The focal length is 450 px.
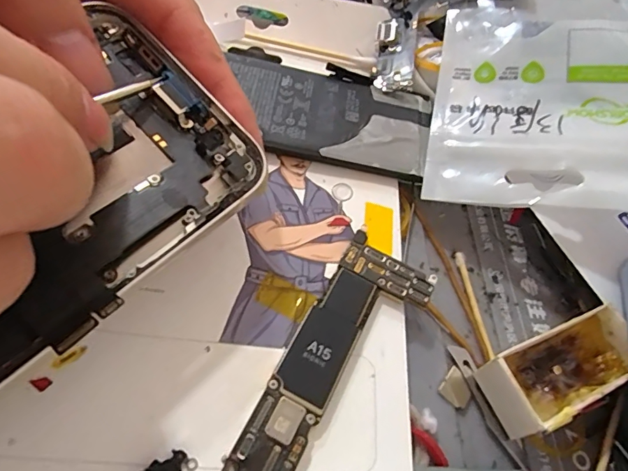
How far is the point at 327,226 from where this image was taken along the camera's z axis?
151 millimetres

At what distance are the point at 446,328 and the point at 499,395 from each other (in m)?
0.03

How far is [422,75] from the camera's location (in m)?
0.18

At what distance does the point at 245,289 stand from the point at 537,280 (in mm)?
105

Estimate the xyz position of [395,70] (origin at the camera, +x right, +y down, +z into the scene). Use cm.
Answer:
(3.4, -6.9, 18.1)

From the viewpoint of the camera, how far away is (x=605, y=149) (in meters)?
0.14

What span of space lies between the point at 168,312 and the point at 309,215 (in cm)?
5.3

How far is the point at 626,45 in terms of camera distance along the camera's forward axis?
157 mm

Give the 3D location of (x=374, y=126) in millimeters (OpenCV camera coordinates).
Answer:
(23, -42, 168)

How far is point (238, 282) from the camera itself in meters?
0.14

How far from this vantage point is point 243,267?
0.459ft

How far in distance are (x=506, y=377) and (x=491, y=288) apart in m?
0.04

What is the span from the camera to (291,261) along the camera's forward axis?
14.3 cm

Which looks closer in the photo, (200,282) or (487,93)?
(200,282)

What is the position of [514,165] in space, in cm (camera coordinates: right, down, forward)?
(7.0, -2.5, 15.2)

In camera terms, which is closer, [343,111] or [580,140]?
[580,140]

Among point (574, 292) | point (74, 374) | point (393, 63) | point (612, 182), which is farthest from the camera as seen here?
point (393, 63)

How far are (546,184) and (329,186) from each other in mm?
73

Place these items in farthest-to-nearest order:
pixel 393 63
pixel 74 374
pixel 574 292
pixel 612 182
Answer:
pixel 393 63, pixel 574 292, pixel 612 182, pixel 74 374

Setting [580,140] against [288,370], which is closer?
[288,370]

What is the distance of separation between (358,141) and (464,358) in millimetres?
82

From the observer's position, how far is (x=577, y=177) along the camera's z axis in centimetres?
14.2

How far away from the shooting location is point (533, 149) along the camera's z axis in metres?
0.15
